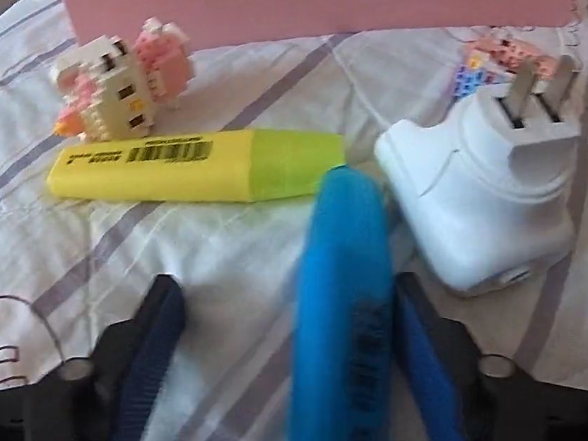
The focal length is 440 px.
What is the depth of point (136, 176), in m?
0.135
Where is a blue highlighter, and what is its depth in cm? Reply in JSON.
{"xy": [344, 364], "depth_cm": 8.4}
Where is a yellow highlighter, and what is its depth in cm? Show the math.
Position in the image: (196, 166)
Edges: (196, 133), (196, 203)
Size in the image = 203 - 133 = 70 px
True size ≈ 2.3 cm
Depth = focal length * true size / size in the image = 440 * 2.3 / 70 = 14.5 cm
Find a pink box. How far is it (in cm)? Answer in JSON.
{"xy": [319, 0], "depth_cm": 19.4}
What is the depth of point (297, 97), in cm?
17.3
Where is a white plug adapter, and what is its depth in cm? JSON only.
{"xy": [485, 194], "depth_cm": 9.6}
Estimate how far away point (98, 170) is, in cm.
13.7
